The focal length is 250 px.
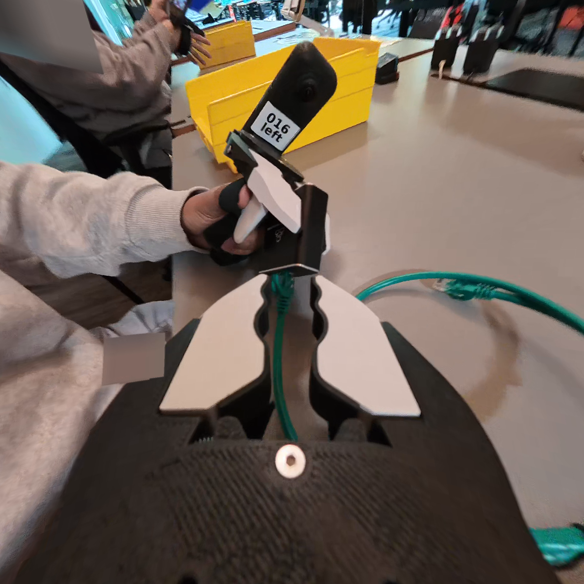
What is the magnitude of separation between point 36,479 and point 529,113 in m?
0.685

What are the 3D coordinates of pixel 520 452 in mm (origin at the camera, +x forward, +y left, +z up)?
(135, -126, -88)

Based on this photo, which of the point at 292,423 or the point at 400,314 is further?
the point at 400,314

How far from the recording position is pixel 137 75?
77.1 centimetres

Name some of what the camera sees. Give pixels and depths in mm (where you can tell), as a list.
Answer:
- yellow bin (341, 79)
- green ethernet cord (279, 356)
- table (442, 189): 289 mm
- spare connector (458, 289): 189 mm

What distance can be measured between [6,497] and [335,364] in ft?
0.827

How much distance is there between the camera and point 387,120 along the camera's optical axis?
434 mm

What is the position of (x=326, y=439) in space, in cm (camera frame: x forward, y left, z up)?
(15.7, -2.2, -9.4)

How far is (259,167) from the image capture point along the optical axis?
16.9 centimetres

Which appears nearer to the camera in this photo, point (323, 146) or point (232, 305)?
point (232, 305)

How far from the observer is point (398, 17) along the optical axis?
432.4 cm

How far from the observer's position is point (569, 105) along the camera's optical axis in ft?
1.157

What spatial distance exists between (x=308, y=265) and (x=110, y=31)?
5723mm

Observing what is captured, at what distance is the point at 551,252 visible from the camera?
20.9 cm

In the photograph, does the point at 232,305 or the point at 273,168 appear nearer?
the point at 232,305

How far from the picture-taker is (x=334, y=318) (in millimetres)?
97

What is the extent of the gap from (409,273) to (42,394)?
356 millimetres

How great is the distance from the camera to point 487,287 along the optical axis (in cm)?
18.1
